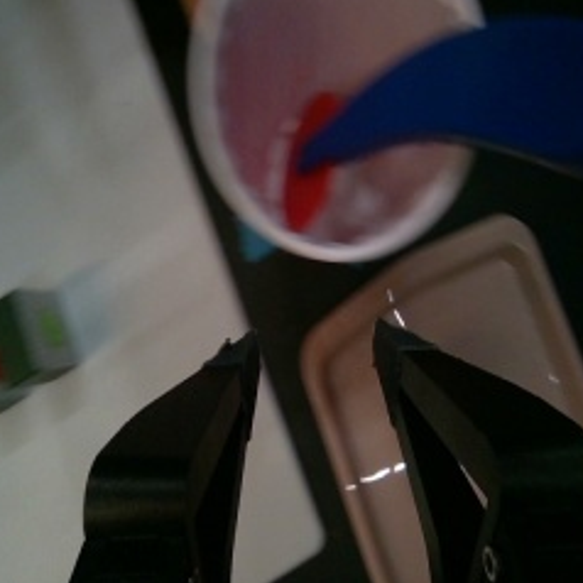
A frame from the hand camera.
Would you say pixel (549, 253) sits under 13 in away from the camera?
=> yep
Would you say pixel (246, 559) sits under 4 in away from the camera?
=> nope
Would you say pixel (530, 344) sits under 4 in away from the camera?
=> nope
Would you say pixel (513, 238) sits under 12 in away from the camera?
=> yep
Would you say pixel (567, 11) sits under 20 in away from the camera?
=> yep
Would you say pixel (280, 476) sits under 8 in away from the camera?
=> nope
